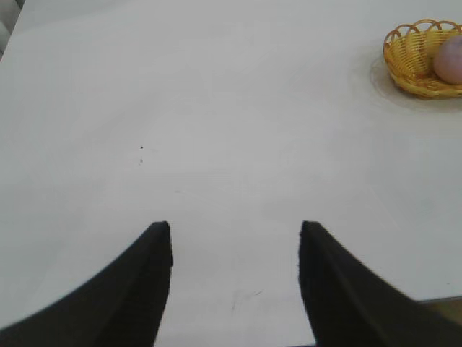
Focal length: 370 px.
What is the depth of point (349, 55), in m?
0.522
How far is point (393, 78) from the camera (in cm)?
45.4
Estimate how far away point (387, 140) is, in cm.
42.4
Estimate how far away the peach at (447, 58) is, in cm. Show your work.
Physical size ~ 4.9 cm
Edge pixels: (447, 40), (447, 82)
Size in the image = 82 - 40 = 42 px
Distance = focal length * physical size / size in the image = 370 * 4.9 / 42 = 43.2 cm
